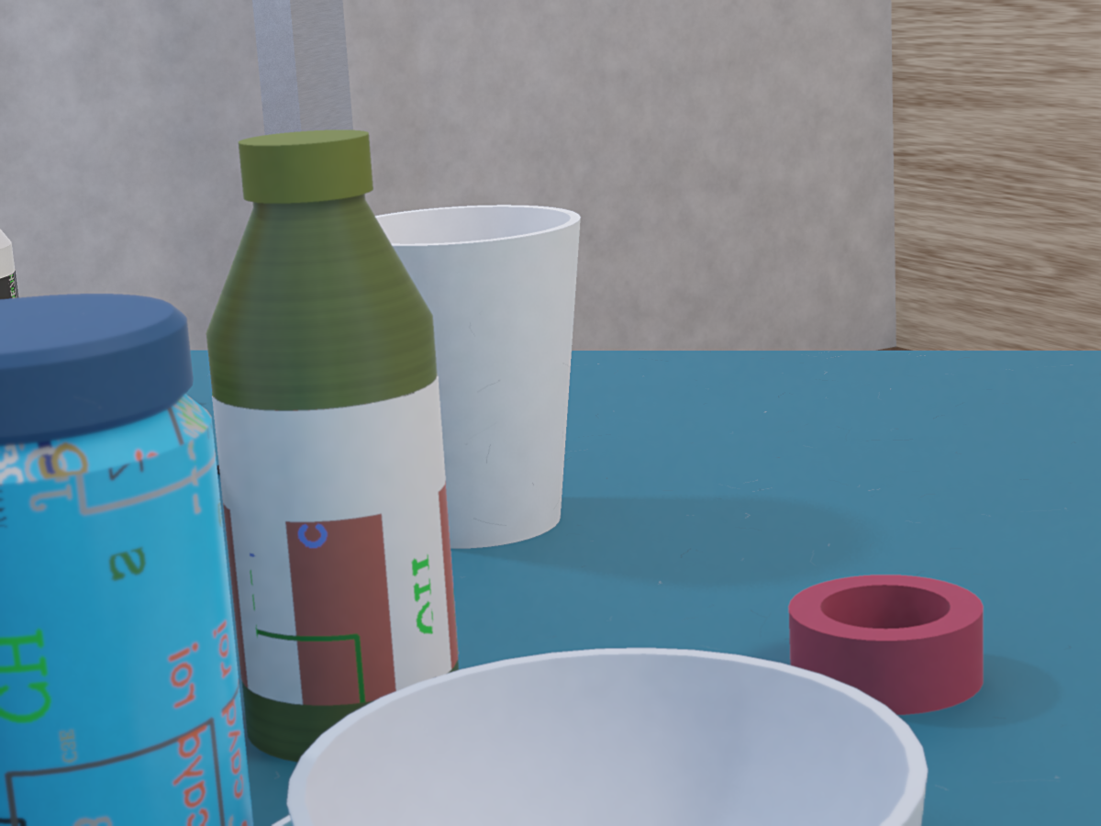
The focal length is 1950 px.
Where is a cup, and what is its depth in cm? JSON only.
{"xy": [497, 357], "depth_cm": 59.3}
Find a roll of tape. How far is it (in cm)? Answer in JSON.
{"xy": [892, 656], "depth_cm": 46.4}
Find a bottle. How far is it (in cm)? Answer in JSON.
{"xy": [328, 448], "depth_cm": 44.0}
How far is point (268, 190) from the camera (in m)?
0.440
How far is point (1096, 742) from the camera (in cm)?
44.7
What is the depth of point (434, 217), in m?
0.651
